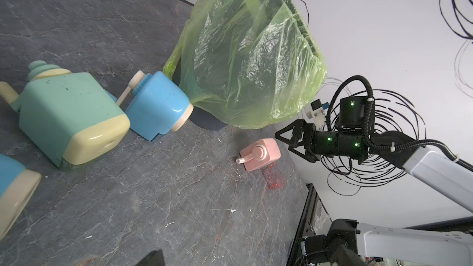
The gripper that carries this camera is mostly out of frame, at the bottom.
[request] Are the gripper fingertips closer than 28 centimeters to the green-and-yellow sharpener seen at (74, 121)?
[reply] yes
[request] Gripper aimed at the pink pencil sharpener seen at (260, 154), within 4 centimeters?
[reply] no
[request] Looking at the wrist feed, should the fingers be moved up or down to point at the green bag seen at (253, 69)?
[reply] The gripper should go up.
[request] Along the approach vector, what's the offset from the TCP to the pink pencil sharpener seen at (260, 154)?
[reply] The pink pencil sharpener seen at (260, 154): 31.0 centimeters.
[request] What lateral offset separates the green bag from the gripper's fingertips?
[reply] It comes to 0.6 centimeters to the right.
[request] What's the range from the camera to the green bag?
[reply] I'd estimate 23.5 centimeters.
